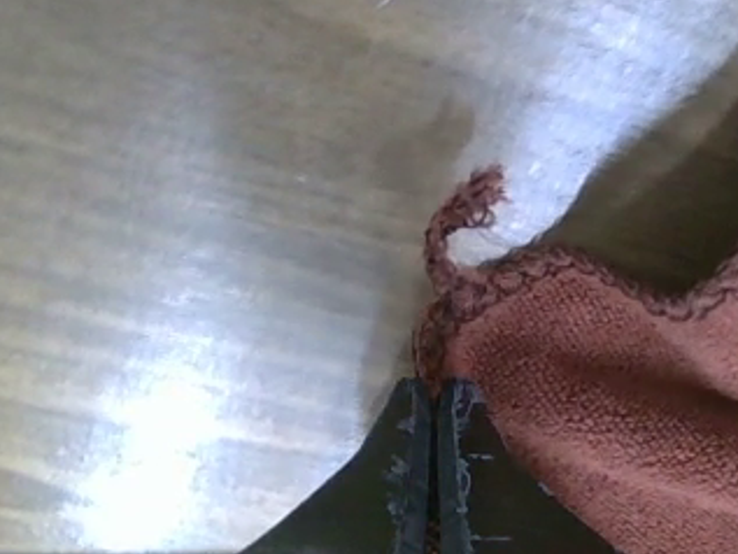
Q1. Next, the distance between the surface at 206,143 and the surface at 24,320.
A1. 4.5 cm

Q2. how far away is the surface at 666,448 from the camera in this shot
A2. 15.6 cm

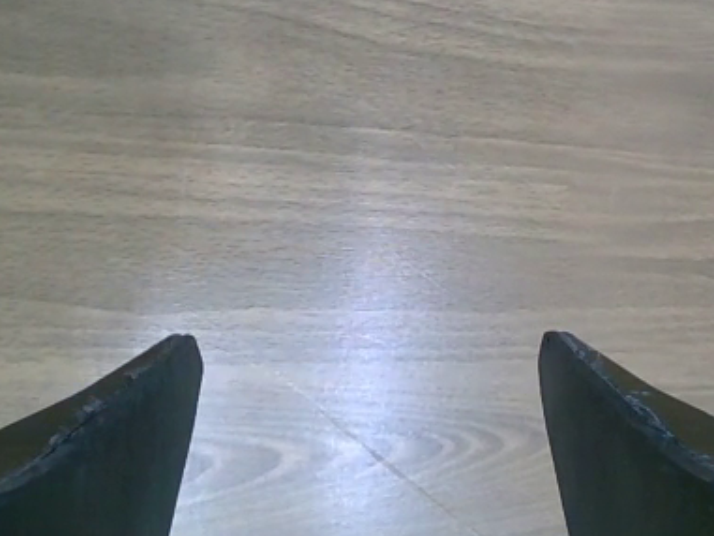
Q3. Next, the distance between the surface at 323,267 and the surface at 276,469.
A3. 7.8 cm

Q4. how far away is the surface at 248,242 from the camera in this shot
A4. 25.7 cm

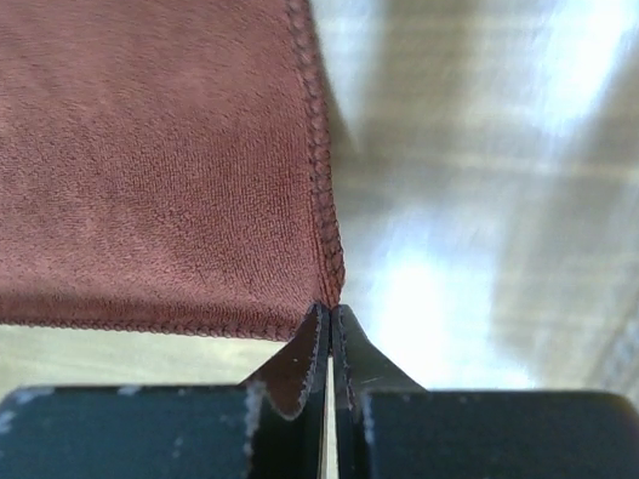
Q5. Next, the distance between the surface at 138,210 and the surface at 92,169.
A5. 2.2 cm

Q6. how far away is the surface at 152,205 from the camera in this shot
A6. 18.4 cm

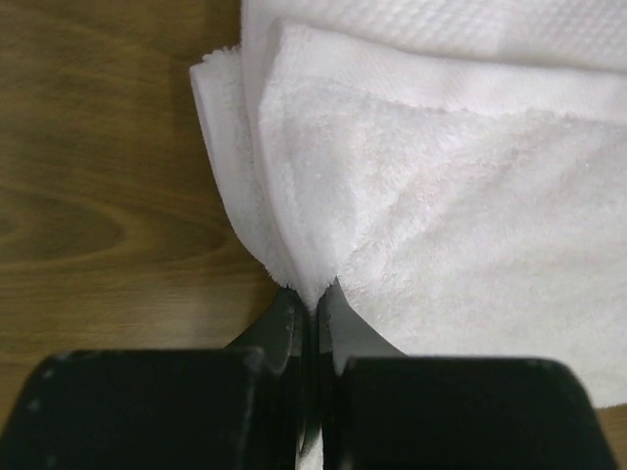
Q7. Next, the distance between the surface at 53,395 and the surface at 258,65.
A7. 11.7 cm

Q8. how far away is the surface at 54,69 from the camera in this shot
A8. 11.3 cm

